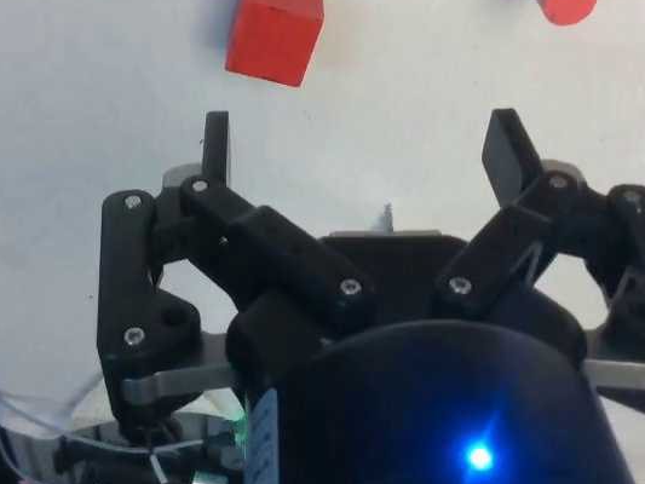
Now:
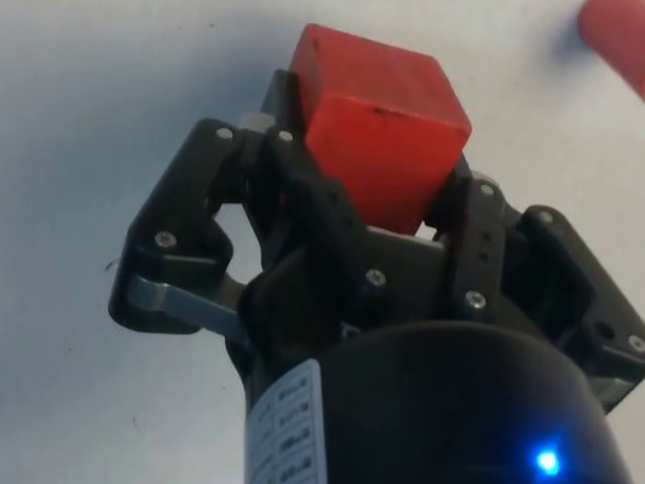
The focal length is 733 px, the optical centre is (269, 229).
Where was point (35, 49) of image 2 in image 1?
out of view
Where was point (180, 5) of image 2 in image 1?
out of view
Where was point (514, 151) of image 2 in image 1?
[481, 57]
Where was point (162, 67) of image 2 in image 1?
[234, 4]
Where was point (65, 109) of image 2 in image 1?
[171, 34]
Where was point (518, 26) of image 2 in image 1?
out of view
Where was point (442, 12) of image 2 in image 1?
out of view
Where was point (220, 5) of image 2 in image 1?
out of view
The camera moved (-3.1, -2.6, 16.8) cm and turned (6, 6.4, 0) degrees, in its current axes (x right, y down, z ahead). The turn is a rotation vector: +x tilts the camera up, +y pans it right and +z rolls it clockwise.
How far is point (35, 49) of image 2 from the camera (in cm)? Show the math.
Match in image 1: out of view, so can't triangulate
Estimated depth ≈ 30.5 cm
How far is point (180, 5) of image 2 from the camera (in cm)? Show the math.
Match in image 1: out of view, so can't triangulate
Estimated depth ≈ 29.7 cm
